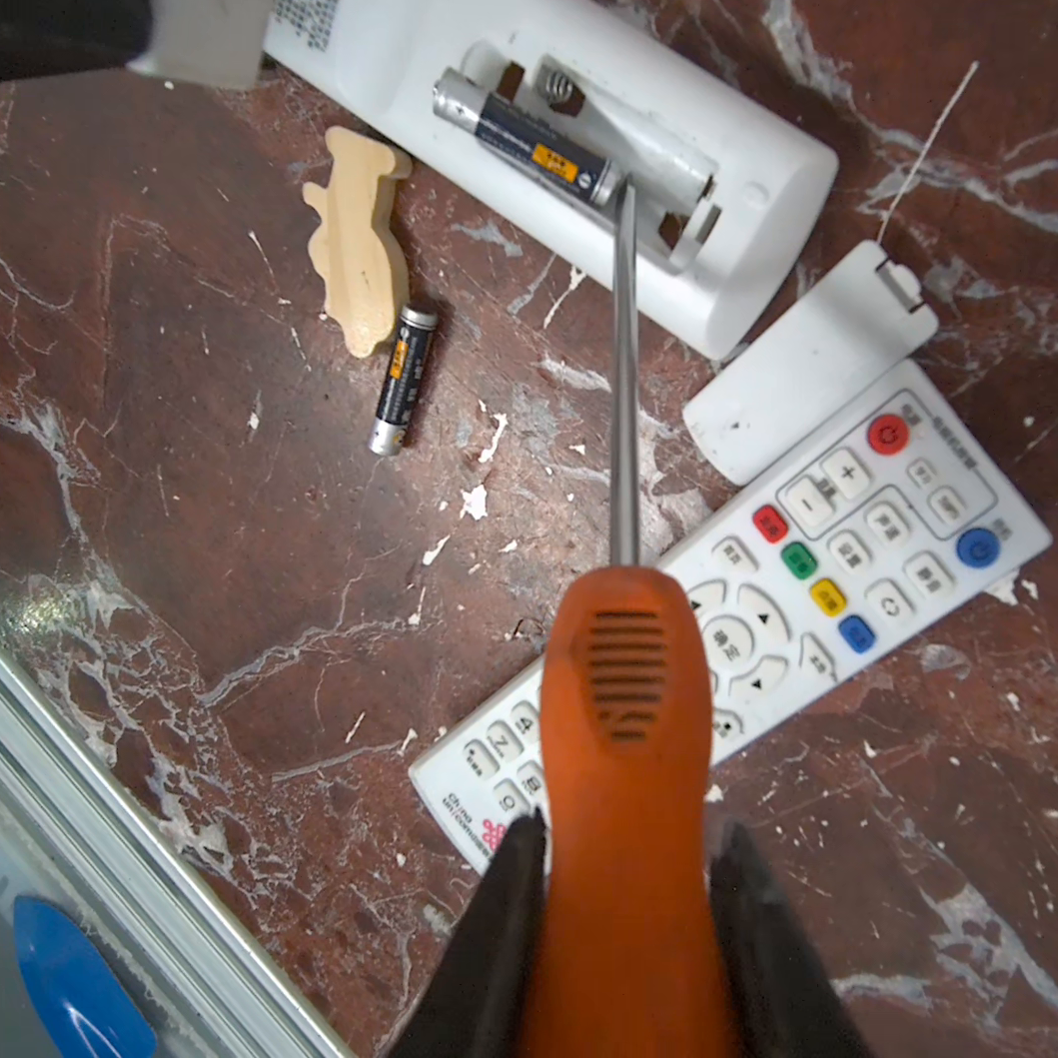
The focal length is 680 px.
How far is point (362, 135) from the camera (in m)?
0.183
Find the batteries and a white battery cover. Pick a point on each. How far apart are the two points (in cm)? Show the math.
Batteries: at (531, 151), depth ≈ 14.9 cm
White battery cover: at (807, 357), depth ≈ 16.0 cm
Gap in the image plane ≈ 7.6 cm
Depth gap = 16.0 - 14.9 = 1.1 cm
Straight-line distance = √(gap in the image plane² + depth gap²) = √(7.6² + 1.1²) = 7.7 cm
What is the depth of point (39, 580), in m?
0.276
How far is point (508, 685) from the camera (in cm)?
19.5
